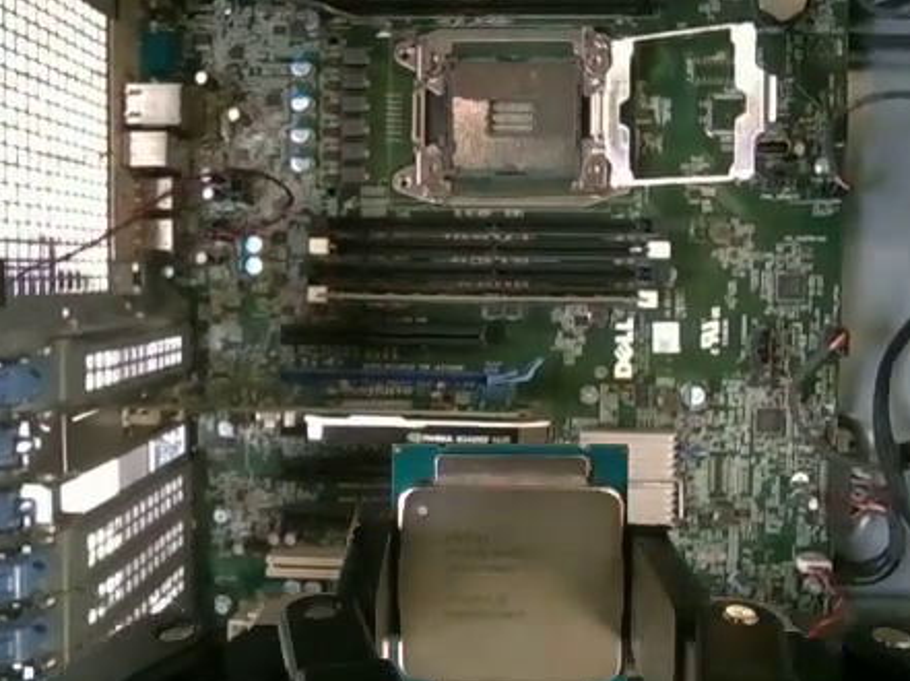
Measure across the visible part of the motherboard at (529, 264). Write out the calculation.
True span ≈ 29.1 cm
Opposite edges: (181, 270), (839, 260)
Span in the image = √((839 - 181)² + (270 - 260)²) = 658 px
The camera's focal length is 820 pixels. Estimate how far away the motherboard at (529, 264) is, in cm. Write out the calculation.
Depth = focal length · true span / span in the image = 820 · 29.1 / 658 = 36.3 cm
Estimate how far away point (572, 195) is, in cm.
35.5
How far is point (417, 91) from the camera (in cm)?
35.3
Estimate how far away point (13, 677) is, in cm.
25.2
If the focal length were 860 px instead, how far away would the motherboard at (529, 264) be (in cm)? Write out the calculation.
Depth = focal length · true span / span in the image = 860 · 29.1 / 658 = 38.0 cm
